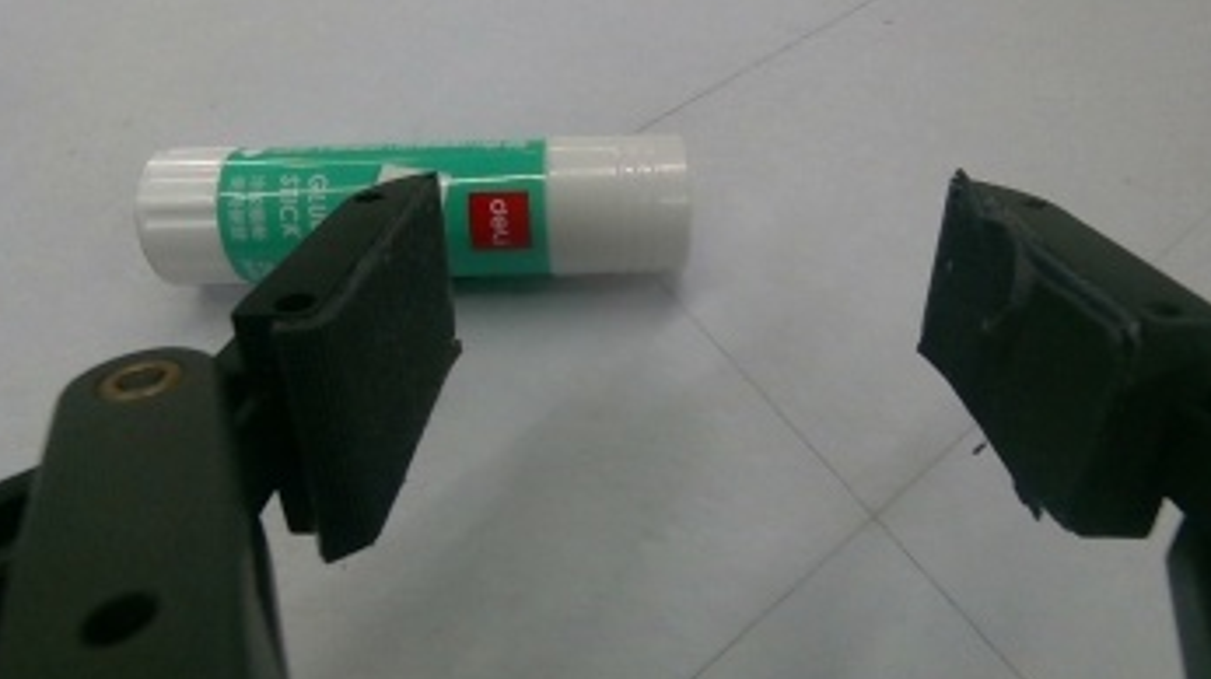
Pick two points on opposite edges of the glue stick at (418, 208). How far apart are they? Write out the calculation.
Physical size ≈ 9.8 cm
Edges: (137, 215), (687, 203)
Size in pixels = √((687 − 137)² + (215 − 203)²) = 550 px
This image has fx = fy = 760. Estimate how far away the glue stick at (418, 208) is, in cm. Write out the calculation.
Distance = focal length × physical size / size in pixels = 760 × 9.8 / 550 = 13.5 cm
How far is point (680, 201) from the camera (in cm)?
14.0
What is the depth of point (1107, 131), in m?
0.17
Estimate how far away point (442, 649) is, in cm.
12.0
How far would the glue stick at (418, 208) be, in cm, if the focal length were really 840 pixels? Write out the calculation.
Distance = focal length × physical size / size in pixels = 840 × 9.8 / 550 = 15.0 cm
